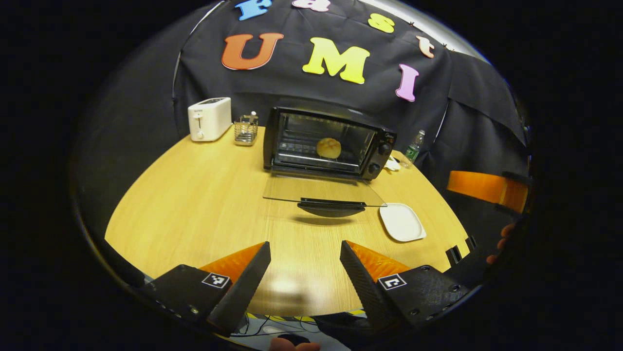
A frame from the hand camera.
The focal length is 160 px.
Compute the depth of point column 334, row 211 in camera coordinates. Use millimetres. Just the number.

278

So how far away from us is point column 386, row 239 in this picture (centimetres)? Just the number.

29.6

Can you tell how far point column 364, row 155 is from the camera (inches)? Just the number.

16.2

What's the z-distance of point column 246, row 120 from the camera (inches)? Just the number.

20.2

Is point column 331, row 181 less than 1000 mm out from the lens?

Yes

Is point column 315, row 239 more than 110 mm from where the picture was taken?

Yes

